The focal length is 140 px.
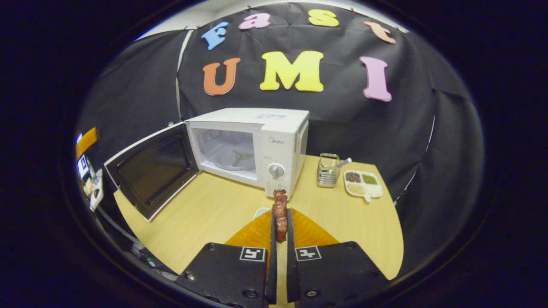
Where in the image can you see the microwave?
(252, 145)

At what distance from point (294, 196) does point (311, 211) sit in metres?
0.088

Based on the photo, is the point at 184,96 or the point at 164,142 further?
the point at 184,96

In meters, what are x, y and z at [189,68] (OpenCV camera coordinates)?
(-0.607, -0.709, 0.628)

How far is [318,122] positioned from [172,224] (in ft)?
2.667

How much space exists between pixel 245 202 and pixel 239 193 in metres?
0.050

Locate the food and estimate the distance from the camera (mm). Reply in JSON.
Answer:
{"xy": [279, 211], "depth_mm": 129}

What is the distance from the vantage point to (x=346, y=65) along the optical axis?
484 mm

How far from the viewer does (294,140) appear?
0.302 m

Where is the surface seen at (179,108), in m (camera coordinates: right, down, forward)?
(-0.756, -0.432, 0.830)

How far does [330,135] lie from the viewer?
2.284ft

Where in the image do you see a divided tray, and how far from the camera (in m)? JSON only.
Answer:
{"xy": [363, 183], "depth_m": 0.480}

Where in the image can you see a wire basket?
(328, 173)

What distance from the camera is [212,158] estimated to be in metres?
0.558

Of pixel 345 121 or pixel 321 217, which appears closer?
pixel 321 217

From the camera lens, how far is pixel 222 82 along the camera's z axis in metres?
0.700

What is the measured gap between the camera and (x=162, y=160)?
357 mm

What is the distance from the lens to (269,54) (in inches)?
22.56

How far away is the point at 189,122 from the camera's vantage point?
1.376 ft

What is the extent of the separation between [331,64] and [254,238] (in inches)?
31.90

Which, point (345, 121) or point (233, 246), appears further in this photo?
point (345, 121)
